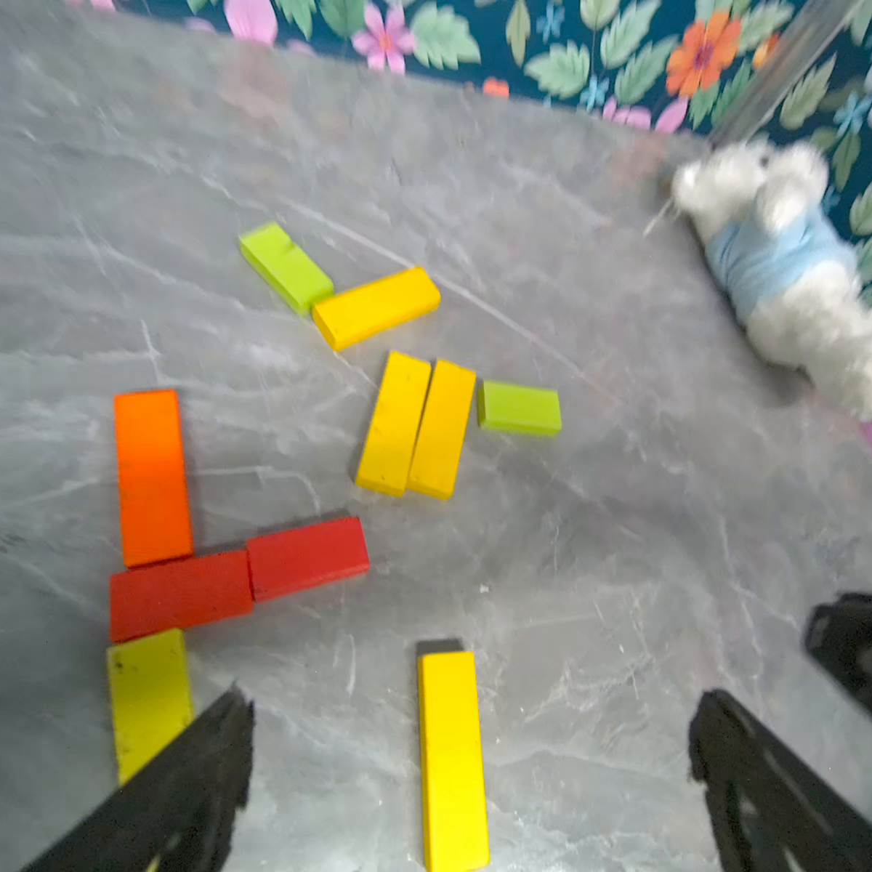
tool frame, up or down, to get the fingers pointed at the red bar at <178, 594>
down
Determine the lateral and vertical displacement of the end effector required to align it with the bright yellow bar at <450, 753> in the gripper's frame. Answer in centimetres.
left 1.7 and down 16.1
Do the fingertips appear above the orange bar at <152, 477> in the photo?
no
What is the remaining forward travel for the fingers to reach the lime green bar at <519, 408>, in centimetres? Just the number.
26.3
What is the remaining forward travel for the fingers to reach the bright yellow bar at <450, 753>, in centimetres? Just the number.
9.3
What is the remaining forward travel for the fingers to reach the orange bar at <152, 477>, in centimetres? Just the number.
15.5
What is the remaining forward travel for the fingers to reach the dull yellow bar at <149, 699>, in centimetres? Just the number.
8.3
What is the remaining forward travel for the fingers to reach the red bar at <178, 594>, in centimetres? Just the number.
11.7
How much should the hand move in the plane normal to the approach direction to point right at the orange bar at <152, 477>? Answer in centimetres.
left 17.1 and down 4.2
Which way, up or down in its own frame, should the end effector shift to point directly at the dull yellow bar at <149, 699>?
down
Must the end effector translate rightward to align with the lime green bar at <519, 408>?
yes
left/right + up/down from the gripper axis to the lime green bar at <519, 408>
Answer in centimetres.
right 2.6 and down 5.4
